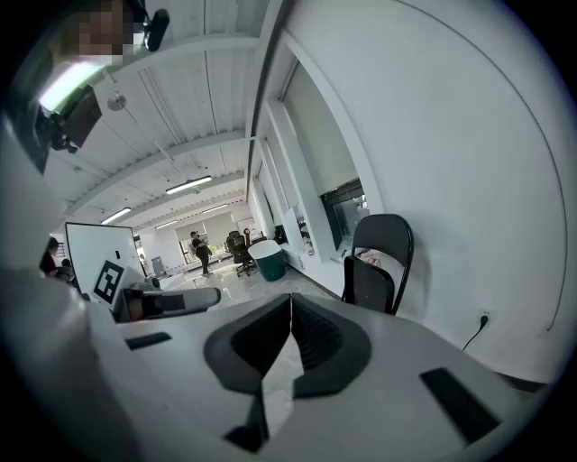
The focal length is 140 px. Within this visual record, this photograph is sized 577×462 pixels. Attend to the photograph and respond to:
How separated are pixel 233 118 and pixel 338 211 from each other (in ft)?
7.476

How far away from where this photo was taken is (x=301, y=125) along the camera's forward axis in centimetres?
130.7

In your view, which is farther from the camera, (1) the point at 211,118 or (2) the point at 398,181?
(1) the point at 211,118

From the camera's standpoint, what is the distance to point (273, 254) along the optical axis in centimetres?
250.8

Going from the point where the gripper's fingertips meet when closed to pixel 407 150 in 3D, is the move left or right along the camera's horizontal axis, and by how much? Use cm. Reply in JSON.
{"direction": "right", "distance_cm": 50.7}

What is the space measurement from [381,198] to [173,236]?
7.385 m

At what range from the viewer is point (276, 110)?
1.409 m

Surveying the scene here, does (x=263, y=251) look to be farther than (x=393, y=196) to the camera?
Yes

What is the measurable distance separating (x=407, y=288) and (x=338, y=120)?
1.061 m

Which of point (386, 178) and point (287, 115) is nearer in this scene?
point (386, 178)

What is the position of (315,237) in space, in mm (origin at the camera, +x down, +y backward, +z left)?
(114, -1472, -279)

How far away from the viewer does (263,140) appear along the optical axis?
7.476 feet

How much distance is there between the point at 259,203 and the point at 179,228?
4.158m

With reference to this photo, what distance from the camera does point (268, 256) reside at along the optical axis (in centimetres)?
246.4

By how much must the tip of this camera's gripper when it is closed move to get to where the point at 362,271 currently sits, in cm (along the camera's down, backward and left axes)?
(19.3, -58.8, -41.9)

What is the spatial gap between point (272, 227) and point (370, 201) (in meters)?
3.505

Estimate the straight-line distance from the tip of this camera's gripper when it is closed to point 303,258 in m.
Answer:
1.967

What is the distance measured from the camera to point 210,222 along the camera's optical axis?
5.394 m

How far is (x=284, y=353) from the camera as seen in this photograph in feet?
3.091

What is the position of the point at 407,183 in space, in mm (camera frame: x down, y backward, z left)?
(-196, -485, -526)

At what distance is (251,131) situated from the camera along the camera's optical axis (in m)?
2.106

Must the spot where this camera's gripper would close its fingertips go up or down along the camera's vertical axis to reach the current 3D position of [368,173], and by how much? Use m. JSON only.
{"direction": "up", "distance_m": 0.344}

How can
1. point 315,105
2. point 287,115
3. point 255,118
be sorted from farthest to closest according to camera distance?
point 255,118
point 287,115
point 315,105

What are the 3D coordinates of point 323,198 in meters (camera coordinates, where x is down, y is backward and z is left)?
(-0.327, -1.527, -0.387)

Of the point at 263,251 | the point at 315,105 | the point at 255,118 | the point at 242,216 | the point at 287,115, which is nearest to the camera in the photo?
the point at 315,105

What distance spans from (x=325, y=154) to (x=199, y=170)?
3.359 metres

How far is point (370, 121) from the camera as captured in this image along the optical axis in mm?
518
